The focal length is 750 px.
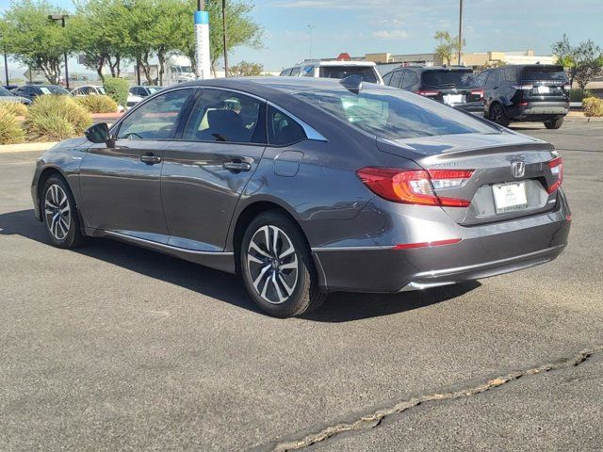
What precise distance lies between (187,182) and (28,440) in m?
2.54

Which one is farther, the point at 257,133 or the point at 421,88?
the point at 421,88

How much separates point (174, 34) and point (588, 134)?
121 ft

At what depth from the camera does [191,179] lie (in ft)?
17.9

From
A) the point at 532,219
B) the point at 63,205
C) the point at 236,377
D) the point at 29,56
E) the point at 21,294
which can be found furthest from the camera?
the point at 29,56

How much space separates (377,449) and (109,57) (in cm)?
6457

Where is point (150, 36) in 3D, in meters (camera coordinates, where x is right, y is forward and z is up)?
(-10.48, 51.75, 13.16)

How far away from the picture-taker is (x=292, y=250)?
483cm

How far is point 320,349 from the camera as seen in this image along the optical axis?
442 cm

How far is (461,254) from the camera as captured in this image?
443 centimetres

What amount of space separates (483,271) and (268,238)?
1407mm

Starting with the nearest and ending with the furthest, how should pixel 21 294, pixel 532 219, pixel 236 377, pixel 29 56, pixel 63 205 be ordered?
1. pixel 236 377
2. pixel 532 219
3. pixel 21 294
4. pixel 63 205
5. pixel 29 56

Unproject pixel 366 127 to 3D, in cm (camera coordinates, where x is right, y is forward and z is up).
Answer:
(42, 483, 64)

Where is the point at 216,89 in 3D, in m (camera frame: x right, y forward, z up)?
(-0.65, 5.70, 1.04)

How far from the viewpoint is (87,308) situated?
17.3 ft

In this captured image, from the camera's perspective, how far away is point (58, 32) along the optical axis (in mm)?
60312

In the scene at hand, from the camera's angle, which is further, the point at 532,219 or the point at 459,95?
the point at 459,95

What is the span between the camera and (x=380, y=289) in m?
4.49

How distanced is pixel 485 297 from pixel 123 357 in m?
2.63

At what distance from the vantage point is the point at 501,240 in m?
4.58

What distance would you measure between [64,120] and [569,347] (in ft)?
56.4

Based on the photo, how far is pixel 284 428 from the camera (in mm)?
3430

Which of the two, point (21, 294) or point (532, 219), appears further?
point (21, 294)
